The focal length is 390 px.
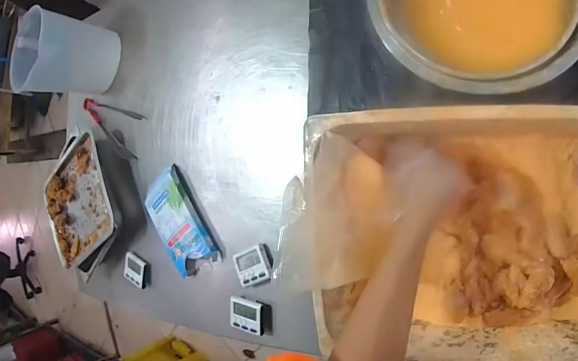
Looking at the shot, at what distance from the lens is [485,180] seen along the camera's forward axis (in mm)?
504

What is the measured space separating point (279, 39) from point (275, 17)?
49 mm

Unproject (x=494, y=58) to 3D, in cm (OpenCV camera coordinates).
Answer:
(27.3, -17.5, 47.1)

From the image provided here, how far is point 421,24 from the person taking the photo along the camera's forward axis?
0.502m

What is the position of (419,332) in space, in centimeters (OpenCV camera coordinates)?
(17.6, 21.8, 50.8)

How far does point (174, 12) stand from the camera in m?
0.829

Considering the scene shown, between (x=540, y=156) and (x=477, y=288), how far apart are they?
0.213 metres

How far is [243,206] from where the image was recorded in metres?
0.741

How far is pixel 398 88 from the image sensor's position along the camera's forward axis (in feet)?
1.934

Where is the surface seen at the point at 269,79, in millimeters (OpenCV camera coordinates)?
(-44, -182, 709)

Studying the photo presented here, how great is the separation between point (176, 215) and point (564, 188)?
0.711m

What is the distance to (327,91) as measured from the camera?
650mm

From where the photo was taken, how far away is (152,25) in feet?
2.815

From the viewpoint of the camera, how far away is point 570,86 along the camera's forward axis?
18.29 inches

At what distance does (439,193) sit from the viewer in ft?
1.381
